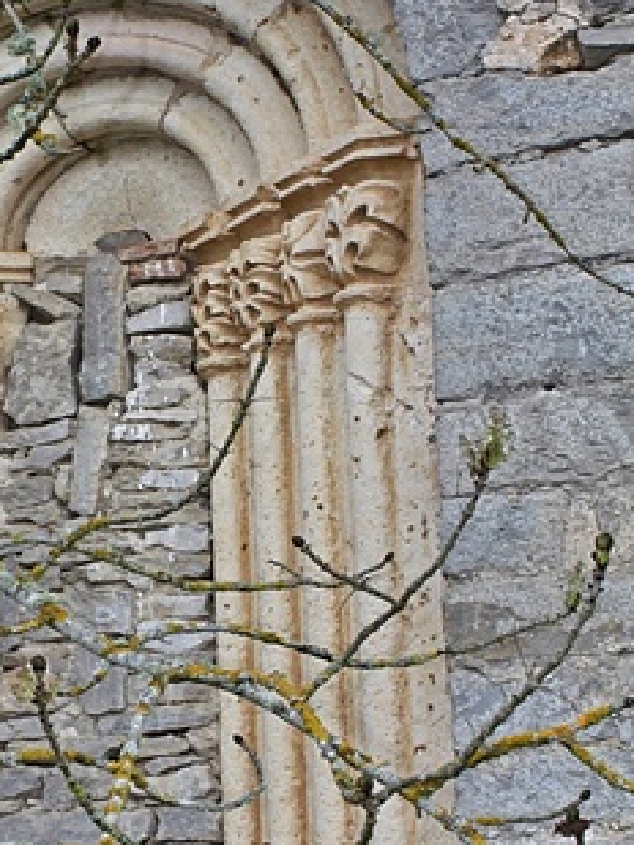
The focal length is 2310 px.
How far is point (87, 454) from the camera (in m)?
6.18
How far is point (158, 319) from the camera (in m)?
6.28
